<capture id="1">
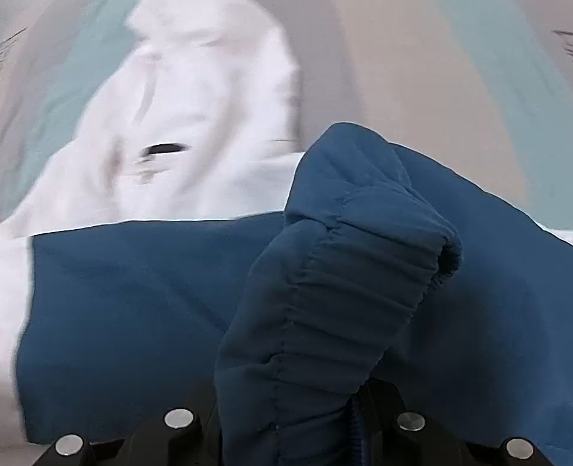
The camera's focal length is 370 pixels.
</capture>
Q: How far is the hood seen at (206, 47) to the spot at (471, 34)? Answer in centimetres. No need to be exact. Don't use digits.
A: Thirty-two centimetres
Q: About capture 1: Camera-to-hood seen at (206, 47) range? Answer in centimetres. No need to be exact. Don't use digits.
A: Thirty-five centimetres
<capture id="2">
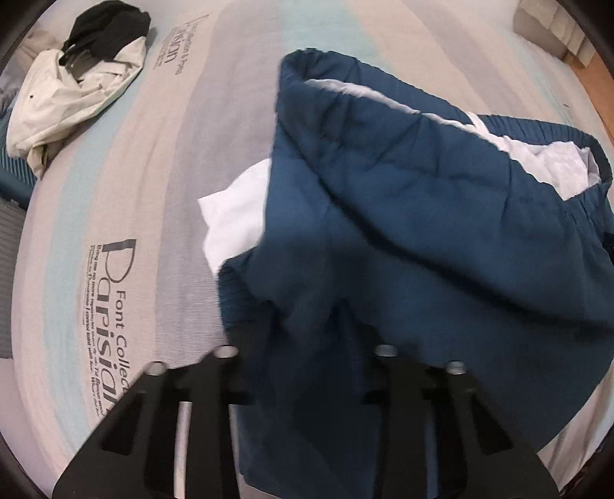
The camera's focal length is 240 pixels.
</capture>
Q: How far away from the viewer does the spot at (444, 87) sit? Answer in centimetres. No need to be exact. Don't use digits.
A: Twenty-two centimetres
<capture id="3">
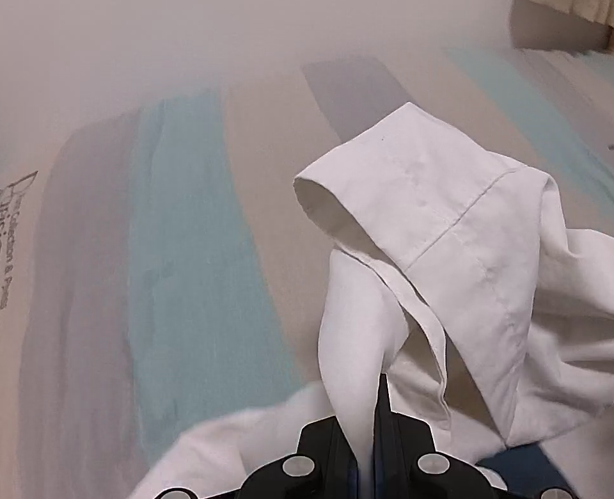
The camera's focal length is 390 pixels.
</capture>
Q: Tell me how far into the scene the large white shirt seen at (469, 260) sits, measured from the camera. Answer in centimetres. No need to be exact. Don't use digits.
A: Thirteen centimetres
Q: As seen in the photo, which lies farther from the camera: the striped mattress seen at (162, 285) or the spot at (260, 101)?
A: The spot at (260, 101)
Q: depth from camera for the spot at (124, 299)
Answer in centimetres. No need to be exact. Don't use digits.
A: Thirty-seven centimetres
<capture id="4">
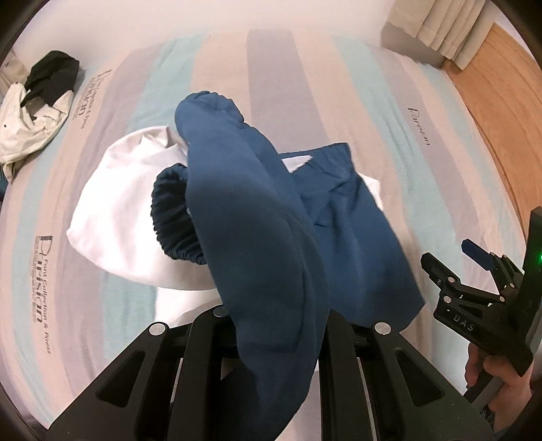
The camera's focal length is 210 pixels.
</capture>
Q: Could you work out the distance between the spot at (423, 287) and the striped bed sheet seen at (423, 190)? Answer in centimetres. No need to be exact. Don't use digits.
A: Twenty-two centimetres
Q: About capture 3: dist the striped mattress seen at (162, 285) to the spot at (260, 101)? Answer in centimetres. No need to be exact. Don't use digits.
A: Thirty-six centimetres
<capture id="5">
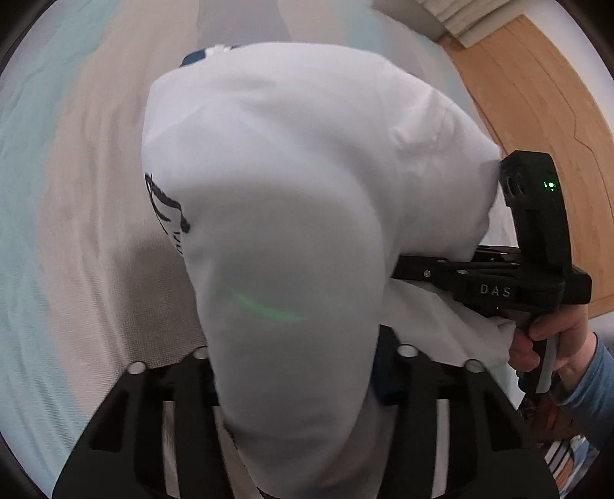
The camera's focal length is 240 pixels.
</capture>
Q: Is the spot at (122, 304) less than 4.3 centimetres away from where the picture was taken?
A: No
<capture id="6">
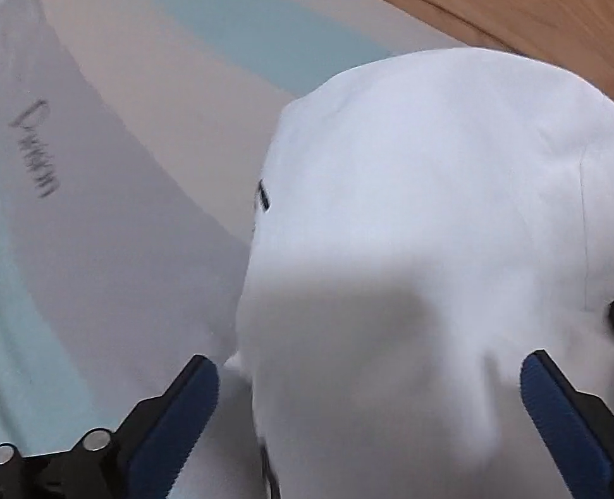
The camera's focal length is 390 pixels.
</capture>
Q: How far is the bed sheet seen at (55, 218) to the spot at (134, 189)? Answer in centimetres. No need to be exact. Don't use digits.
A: Eight centimetres
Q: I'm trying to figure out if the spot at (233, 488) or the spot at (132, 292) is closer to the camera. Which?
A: The spot at (233, 488)
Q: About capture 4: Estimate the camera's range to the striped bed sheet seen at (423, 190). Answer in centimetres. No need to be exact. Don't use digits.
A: Thirty-eight centimetres
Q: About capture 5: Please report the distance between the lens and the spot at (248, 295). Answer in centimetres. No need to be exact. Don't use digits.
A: Six centimetres
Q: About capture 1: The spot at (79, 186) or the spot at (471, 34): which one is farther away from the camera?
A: The spot at (471, 34)
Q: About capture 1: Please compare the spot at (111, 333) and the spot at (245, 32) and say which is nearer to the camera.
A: The spot at (111, 333)
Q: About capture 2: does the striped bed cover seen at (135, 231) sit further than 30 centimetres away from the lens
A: No
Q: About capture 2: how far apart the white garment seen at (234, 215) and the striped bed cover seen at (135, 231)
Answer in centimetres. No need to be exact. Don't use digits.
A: Fourteen centimetres
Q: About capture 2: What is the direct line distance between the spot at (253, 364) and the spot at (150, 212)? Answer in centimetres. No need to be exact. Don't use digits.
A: Twenty-one centimetres
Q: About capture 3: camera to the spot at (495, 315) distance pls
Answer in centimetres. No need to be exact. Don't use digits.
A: Twelve centimetres
